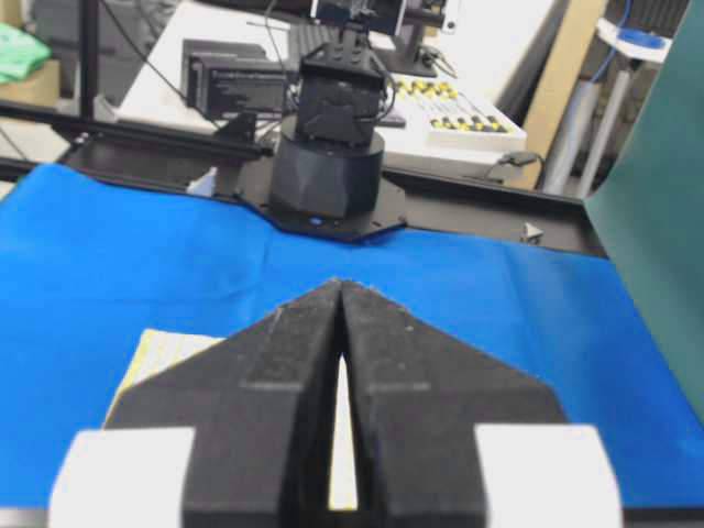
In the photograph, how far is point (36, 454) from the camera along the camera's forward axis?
47.8 cm

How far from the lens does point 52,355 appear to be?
1.851ft

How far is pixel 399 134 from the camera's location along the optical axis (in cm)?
116.6

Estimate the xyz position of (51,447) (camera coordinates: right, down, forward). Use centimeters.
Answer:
(-20.1, 11.7, 48.5)

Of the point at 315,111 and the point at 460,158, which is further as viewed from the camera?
the point at 460,158

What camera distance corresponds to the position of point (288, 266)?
2.360ft

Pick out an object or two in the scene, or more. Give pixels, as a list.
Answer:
- towel (164, 351)

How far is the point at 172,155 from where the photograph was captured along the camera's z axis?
948mm

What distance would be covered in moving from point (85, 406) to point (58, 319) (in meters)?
0.109

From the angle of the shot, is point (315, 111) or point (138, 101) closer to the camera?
point (315, 111)

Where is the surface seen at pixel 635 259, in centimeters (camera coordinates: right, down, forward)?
(28.7, -1.5, 71.4)

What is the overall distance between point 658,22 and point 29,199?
2073mm

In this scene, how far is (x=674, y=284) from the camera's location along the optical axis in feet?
2.131

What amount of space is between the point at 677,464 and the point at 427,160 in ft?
2.153

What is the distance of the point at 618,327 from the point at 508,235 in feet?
0.680

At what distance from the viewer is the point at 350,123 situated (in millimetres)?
717

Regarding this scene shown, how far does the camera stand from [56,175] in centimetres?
81.4
